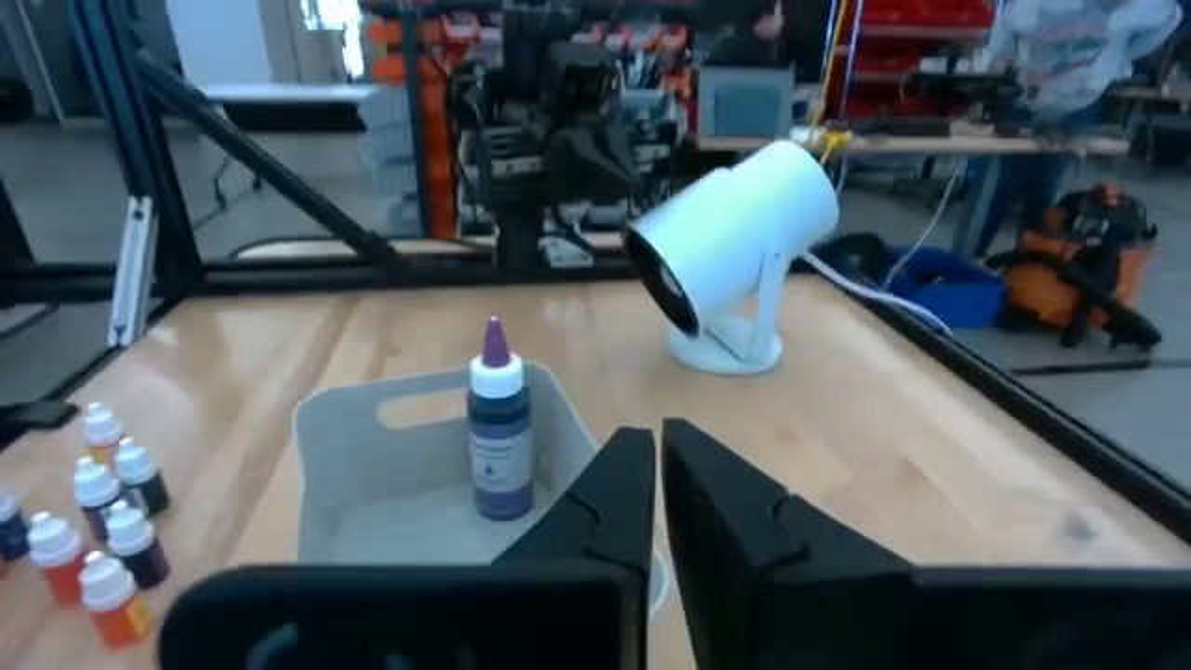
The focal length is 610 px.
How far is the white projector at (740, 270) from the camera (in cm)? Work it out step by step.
Physical span ≈ 15.9 cm
Edge pixels: (661, 309), (836, 224)
Span in the image = √((836 - 661)² + (309 - 224)²) = 195 px
Depth = focal length · physical span / span in the image = 610 · 15.9 / 195 = 49.7 cm
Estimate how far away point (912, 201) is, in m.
3.714
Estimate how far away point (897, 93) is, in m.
3.580
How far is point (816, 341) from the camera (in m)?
0.568
